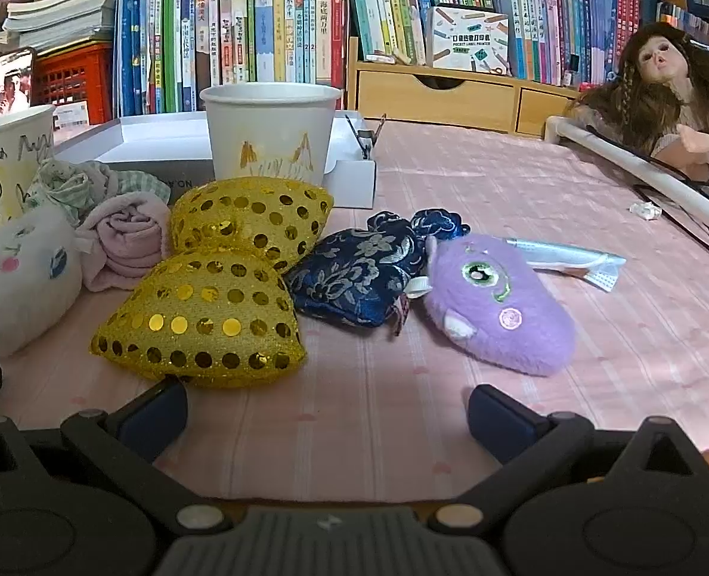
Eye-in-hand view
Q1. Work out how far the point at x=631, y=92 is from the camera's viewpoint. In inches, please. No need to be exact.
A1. 16in

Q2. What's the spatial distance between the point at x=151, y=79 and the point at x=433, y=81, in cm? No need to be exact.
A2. 41cm

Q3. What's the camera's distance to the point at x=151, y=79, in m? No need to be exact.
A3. 0.56m

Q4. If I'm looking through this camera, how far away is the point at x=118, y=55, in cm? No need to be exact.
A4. 53cm

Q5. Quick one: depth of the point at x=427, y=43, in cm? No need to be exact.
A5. 58cm

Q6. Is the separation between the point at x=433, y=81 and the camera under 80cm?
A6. yes

